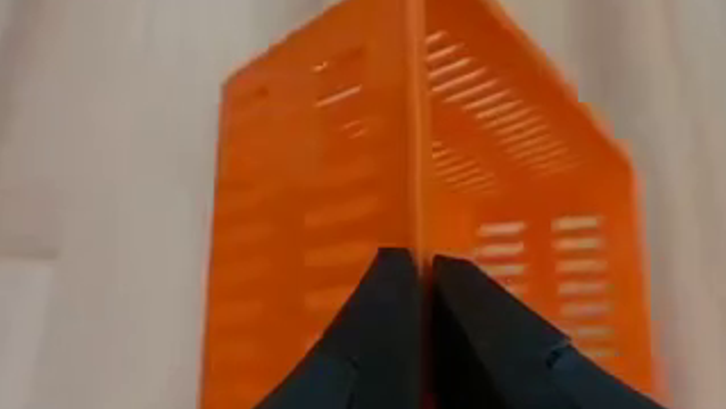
Prompt: Estimate depth: the orange basket at pixel (415, 230). Roughly is fine.
Response: 11 centimetres

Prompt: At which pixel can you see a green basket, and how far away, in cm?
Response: no green basket in view

